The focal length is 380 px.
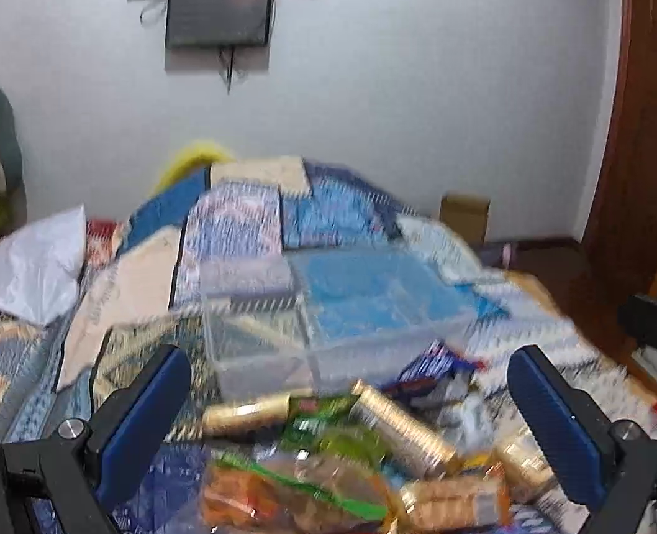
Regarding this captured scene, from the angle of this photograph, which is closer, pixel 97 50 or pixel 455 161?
pixel 97 50

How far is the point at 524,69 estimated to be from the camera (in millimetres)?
1487

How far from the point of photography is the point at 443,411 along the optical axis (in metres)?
0.30

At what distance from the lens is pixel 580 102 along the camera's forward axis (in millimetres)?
1624

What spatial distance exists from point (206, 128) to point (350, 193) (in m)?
0.90

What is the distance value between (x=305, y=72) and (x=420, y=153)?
0.62 meters

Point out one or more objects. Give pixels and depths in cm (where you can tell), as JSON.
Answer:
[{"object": "white bag", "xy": [27, 267], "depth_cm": 73.1}, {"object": "clear plastic bin", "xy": [325, 322]}]

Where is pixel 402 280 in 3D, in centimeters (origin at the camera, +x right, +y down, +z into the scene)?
(9.5, 1.7, 48.6)

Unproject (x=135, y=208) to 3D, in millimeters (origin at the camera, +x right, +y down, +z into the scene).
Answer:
(-835, -237, 1479)

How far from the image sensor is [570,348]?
0.41m

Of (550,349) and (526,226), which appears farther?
(526,226)

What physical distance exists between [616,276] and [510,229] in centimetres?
70.3

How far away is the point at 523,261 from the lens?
6.388 ft

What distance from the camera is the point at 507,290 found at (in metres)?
0.55

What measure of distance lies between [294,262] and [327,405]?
0.30 metres

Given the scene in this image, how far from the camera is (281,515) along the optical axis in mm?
199

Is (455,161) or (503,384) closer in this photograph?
(503,384)

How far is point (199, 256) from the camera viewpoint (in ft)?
1.91
